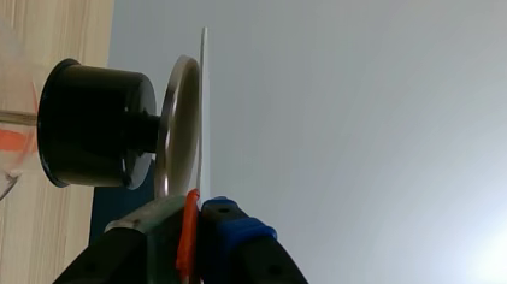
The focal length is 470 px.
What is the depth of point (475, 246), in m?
1.71
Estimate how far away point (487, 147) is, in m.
1.31
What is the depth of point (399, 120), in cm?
126.1
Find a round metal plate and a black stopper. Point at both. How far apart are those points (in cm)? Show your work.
Round metal plate: pixel (169, 152), depth ≈ 13.7 cm
Black stopper: pixel (96, 122), depth ≈ 13.2 cm
Offset across the image ≈ 2.1 cm
Depth offset = 13.7 - 13.2 = 0.5 cm
Straight-line distance = sqrt(offset across the image^2 + depth offset^2) = sqrt(2.1^2 + 0.5^2) = 2.2 cm
